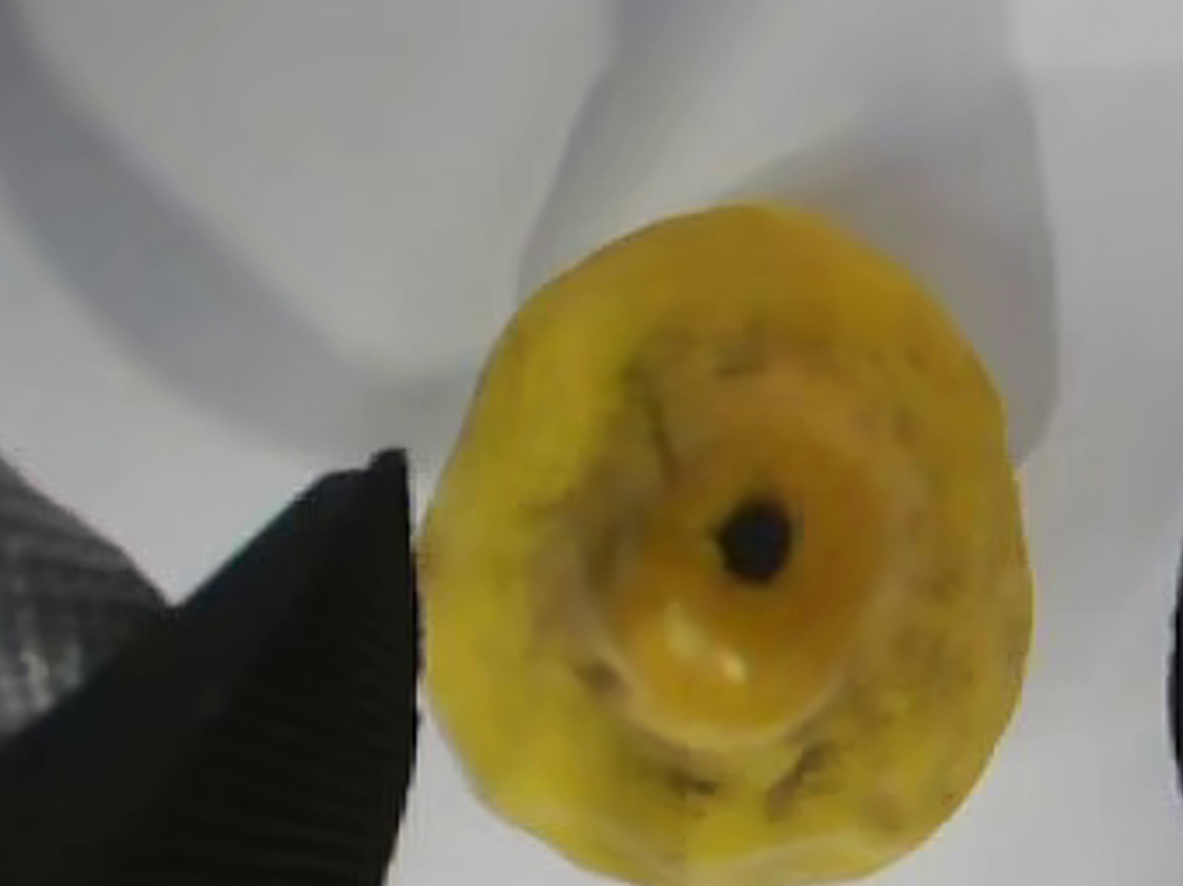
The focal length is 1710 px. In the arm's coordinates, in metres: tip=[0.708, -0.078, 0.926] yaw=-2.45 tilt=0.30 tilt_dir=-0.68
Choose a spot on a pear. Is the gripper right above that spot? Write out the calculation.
Pear: pixel (729, 548)
Going straight down, the gripper lands at: (803, 470)
Error right in the image ≈ -0.006 m
Error up in the image ≈ -0.006 m
Image right, in the arm's axes = (cos(yaw), sin(yaw)) = (cos(-2.45), sin(-2.45)) = (-0.770, -0.638)
Image up, in the arm's axes = (-sin(yaw), cos(yaw)) = (0.638, -0.770)
Move = error right × image right + error up × image up = -0.006 × (-0.770, -0.638) + (-0.006) × (0.638, -0.770) = (0.001, 0.008) m
Target = tip + move = (0.708, -0.078) + (0.001, 0.008) = (0.709, -0.070) m
Length of the move = √(0.001² + 0.008²) = 0.008 m
Lined up (within 0.02 m)? 0.008 < 0.02, so yes
